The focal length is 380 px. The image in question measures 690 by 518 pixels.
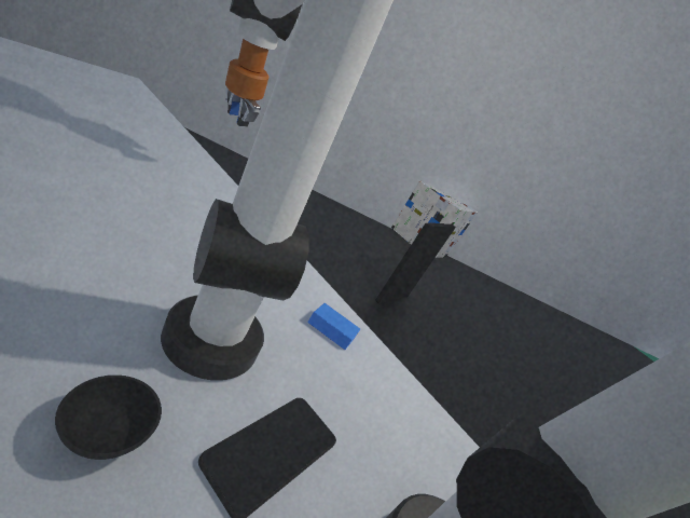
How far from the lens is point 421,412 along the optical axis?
1.938 ft

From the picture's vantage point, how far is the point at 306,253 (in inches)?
16.82

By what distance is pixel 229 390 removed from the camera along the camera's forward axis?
1.522 feet

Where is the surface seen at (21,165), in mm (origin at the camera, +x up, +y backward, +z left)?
(153, -628, 531)

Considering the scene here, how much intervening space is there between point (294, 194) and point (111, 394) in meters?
0.270

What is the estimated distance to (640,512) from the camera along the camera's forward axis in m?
0.255

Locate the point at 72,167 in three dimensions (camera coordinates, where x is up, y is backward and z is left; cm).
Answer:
(16.4, -69.2, 49.1)

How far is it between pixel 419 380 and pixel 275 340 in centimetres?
135.6

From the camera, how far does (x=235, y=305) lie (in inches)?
17.22

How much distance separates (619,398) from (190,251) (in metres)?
0.604

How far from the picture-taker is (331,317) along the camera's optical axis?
641mm

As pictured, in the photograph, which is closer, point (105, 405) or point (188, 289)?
point (105, 405)

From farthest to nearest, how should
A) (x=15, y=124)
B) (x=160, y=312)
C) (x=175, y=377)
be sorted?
1. (x=15, y=124)
2. (x=160, y=312)
3. (x=175, y=377)

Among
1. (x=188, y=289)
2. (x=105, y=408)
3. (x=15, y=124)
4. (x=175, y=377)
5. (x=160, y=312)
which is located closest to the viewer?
(x=105, y=408)

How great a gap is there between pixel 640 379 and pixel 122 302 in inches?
21.42

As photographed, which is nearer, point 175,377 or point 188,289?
point 175,377

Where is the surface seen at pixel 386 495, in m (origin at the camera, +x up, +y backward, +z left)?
(-0.275, -0.446, -0.048)

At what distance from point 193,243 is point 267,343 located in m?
0.245

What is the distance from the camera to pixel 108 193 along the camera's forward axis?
678 mm

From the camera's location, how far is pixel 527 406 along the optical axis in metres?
2.026

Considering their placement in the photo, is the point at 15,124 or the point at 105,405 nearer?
the point at 105,405

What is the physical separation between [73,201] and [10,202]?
0.266 feet

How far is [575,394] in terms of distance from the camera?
7.872 feet
